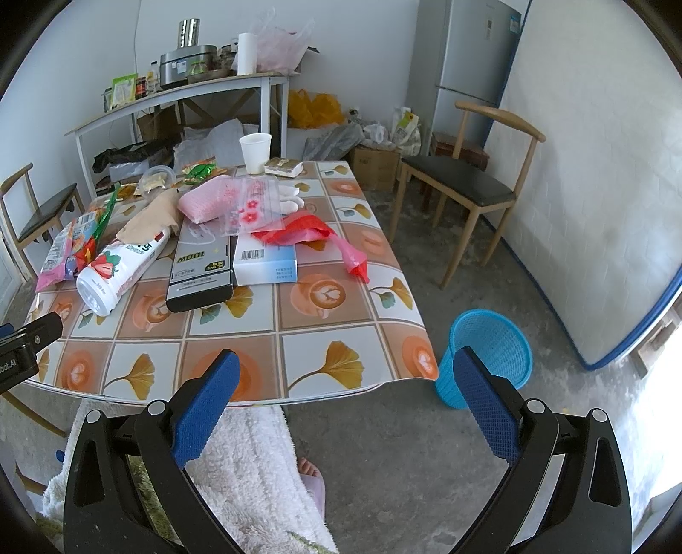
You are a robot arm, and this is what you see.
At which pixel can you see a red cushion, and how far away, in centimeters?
There isn't a red cushion in this view.
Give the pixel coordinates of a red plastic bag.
[316, 237]
